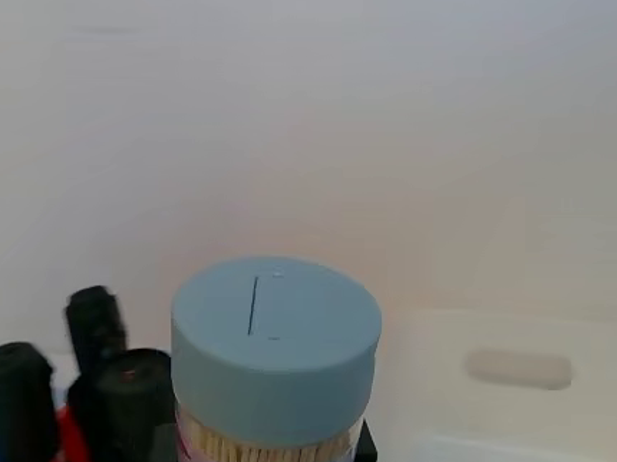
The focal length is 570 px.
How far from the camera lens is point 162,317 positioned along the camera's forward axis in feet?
1.921

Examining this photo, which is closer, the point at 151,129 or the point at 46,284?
the point at 151,129

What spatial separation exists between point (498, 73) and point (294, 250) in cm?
21.7

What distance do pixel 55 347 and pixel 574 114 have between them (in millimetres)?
579

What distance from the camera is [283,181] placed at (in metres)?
0.501

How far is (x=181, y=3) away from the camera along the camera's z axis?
0.477 m

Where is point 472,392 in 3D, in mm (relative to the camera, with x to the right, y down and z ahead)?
(128, 127, 452)

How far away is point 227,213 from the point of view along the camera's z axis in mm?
525

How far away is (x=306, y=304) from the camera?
4.83 inches

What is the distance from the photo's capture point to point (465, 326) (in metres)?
0.445

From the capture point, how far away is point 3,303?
64.0 cm

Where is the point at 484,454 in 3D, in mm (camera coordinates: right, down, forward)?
(137, 175, 447)

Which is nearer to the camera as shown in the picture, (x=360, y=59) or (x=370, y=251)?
(x=360, y=59)

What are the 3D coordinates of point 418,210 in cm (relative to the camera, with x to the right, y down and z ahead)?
(8.9, -1.6, 47.8)

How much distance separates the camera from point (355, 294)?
0.130m

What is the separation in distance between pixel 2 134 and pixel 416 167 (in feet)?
1.367

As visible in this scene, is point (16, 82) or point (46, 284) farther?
point (46, 284)

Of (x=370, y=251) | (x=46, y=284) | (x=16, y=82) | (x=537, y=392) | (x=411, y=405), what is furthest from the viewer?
(x=46, y=284)

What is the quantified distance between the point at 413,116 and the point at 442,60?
0.147 feet

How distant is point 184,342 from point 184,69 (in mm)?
425

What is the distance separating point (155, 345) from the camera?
599mm

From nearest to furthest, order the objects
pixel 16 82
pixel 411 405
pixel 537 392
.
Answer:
1. pixel 537 392
2. pixel 411 405
3. pixel 16 82

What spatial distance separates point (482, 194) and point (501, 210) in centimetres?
1.9
